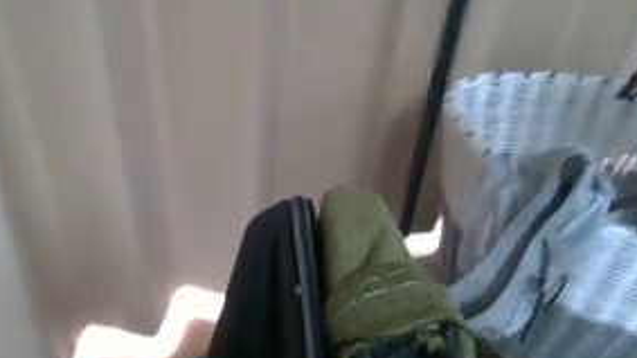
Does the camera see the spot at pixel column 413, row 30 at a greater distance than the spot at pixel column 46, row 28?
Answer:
yes
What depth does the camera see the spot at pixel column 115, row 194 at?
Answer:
The camera is 959 mm from the spot at pixel column 115, row 194.
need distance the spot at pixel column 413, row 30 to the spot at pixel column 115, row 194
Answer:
approx 469 mm
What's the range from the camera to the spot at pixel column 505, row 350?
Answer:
Roughly 1032 mm from the viewpoint.
